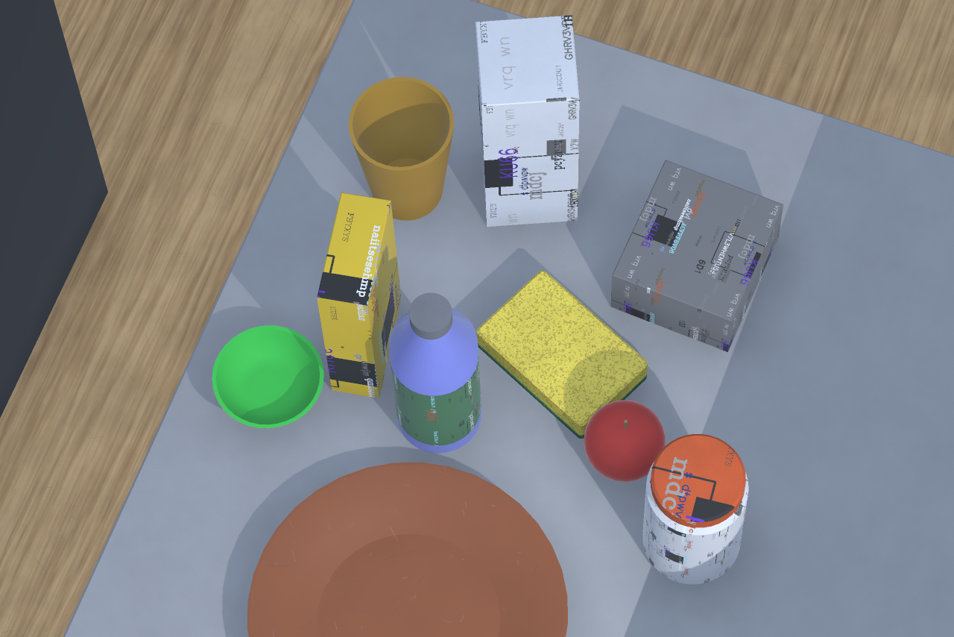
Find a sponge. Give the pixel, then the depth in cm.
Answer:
(560,352), 238.8 cm

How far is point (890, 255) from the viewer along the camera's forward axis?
2.445 meters

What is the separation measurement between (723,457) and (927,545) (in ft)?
0.662

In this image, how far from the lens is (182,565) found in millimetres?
2355

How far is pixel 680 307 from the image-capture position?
237.9 centimetres

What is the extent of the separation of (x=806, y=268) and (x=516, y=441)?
26.1 centimetres

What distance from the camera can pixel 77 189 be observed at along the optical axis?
3110mm

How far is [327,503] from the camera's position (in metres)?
2.353

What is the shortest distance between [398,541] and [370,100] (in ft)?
1.081

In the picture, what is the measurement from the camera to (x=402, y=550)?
7.716ft

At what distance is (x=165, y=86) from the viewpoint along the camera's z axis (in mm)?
3256

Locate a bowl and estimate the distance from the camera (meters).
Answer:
(267, 377), 2.411 meters

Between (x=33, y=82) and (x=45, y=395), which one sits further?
(x=45, y=395)

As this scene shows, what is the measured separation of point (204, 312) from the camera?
3.152 m

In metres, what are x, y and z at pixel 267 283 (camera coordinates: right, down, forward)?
(-0.159, -0.026, 2.447)

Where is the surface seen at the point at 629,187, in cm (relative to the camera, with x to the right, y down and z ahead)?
(11.7, -10.1, 247.3)

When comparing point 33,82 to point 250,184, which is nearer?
point 33,82

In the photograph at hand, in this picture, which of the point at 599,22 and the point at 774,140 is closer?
the point at 774,140

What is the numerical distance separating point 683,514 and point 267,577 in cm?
31.6
